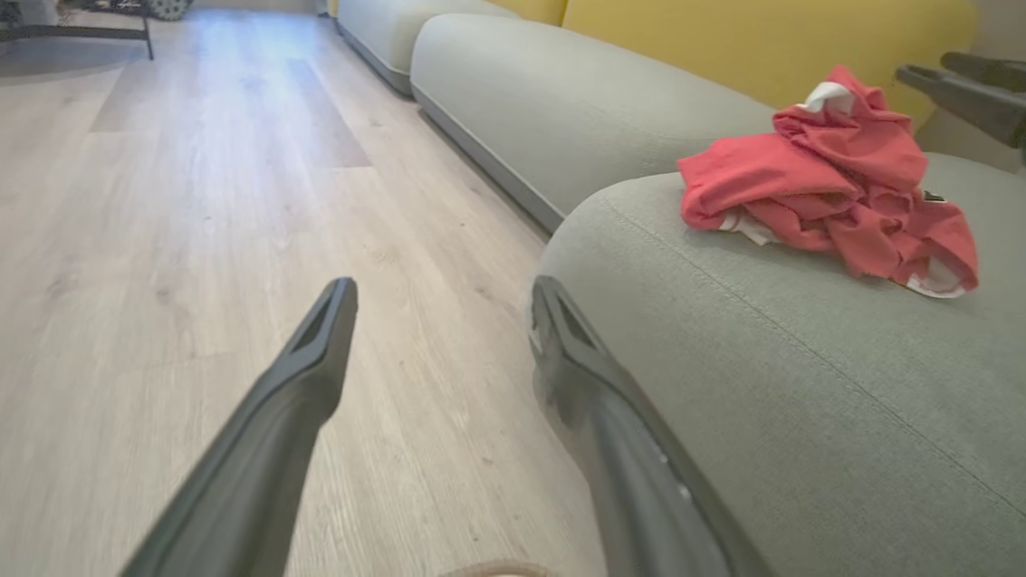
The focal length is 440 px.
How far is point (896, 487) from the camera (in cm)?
27.9
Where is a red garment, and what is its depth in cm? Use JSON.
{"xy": [819, 179], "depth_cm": 37.1}
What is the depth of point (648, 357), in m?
0.442
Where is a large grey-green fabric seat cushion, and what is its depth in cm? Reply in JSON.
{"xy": [839, 388], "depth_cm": 31.7}
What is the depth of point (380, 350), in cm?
71.6
